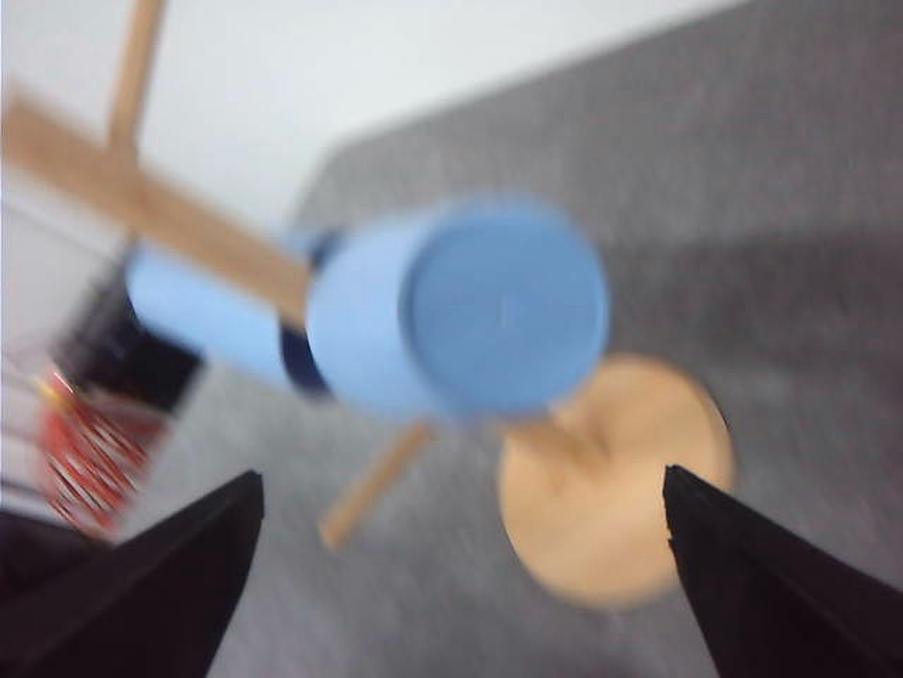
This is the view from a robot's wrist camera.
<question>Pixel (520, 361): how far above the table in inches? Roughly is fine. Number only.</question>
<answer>9</answer>
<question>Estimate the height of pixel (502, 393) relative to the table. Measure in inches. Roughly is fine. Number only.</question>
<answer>9</answer>
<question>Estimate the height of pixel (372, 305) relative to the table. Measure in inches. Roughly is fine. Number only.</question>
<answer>10</answer>
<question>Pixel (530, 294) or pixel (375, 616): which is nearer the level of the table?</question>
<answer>pixel (375, 616)</answer>
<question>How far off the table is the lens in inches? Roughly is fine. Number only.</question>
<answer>13</answer>
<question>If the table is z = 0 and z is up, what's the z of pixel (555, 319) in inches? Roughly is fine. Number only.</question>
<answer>9</answer>
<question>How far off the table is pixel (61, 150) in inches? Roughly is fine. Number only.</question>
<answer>13</answer>
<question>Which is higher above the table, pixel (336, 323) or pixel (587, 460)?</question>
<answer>pixel (336, 323)</answer>
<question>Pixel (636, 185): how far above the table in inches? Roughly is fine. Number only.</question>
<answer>0</answer>
